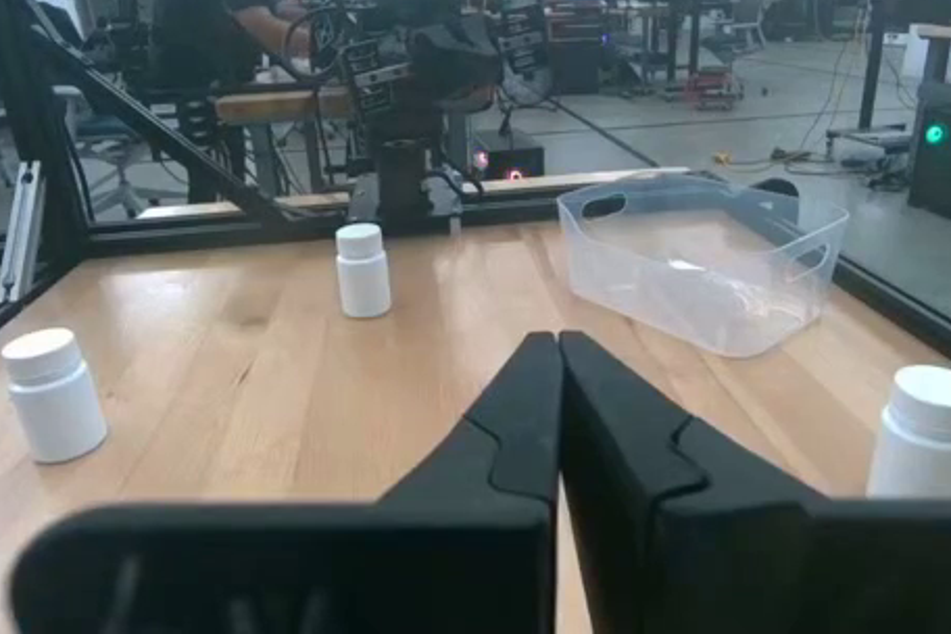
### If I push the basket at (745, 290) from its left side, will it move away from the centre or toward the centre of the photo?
away from the centre

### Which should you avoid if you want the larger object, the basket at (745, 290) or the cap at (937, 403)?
the cap

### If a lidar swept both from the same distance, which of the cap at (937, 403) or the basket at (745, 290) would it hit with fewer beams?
the cap

